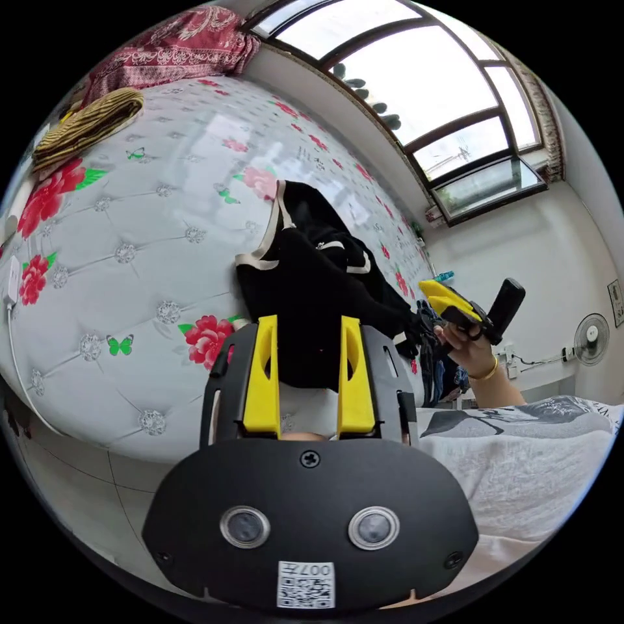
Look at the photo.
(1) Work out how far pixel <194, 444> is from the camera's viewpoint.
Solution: Close to 15.2 centimetres.
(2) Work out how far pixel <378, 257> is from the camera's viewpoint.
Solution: Close to 63.8 centimetres.
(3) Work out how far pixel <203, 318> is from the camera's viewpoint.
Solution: Close to 20.7 centimetres.
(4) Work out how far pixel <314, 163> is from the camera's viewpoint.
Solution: Close to 58.5 centimetres.
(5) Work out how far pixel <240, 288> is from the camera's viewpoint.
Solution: Close to 25.4 centimetres.
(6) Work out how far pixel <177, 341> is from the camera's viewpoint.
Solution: Close to 17.8 centimetres.
